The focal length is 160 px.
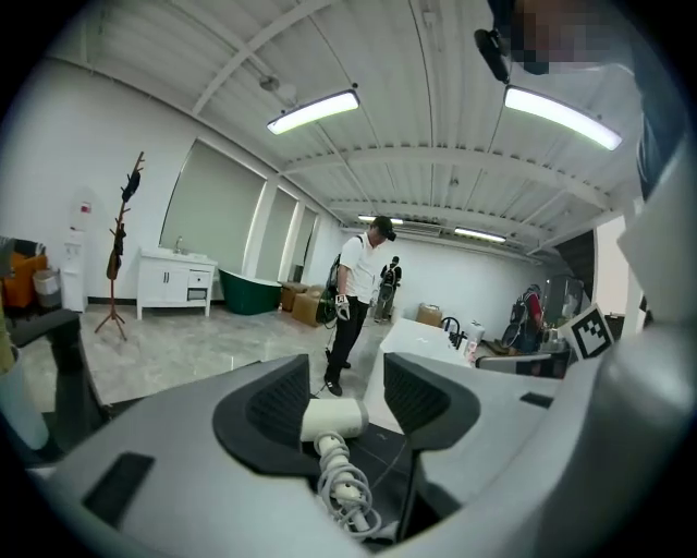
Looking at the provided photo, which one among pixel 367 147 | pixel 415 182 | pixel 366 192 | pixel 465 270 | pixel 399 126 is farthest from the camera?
pixel 465 270

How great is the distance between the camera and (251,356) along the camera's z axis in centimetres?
146.0

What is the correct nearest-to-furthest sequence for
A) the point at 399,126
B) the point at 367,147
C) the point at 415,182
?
the point at 399,126, the point at 367,147, the point at 415,182

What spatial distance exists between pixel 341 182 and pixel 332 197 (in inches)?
36.16

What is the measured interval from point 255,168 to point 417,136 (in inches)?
109.57

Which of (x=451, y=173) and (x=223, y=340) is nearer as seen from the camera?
(x=223, y=340)

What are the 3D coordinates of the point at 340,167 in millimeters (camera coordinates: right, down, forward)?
(-114, -2035, 2733)

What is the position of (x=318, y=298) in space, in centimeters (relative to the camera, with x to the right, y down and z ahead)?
(-54.2, 42.3, 313.5)

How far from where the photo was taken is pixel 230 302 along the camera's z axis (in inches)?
92.32

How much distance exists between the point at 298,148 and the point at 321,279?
374.4 centimetres

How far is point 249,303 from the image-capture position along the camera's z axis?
248.2cm

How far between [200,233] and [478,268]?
637.9 cm

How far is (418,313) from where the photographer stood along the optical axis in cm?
392.9

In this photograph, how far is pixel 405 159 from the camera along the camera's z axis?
73.90 inches

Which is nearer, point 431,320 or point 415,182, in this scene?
point 415,182

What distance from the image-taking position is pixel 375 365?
1.186 metres

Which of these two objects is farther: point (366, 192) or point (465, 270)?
point (465, 270)

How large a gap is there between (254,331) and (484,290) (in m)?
5.495

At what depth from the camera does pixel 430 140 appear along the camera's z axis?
158.7 centimetres

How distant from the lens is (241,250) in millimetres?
2839

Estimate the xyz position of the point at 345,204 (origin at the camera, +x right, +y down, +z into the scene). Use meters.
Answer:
(-0.019, -1.932, 4.192)

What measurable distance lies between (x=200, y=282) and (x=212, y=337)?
32.19 inches

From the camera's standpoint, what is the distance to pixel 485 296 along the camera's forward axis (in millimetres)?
3828
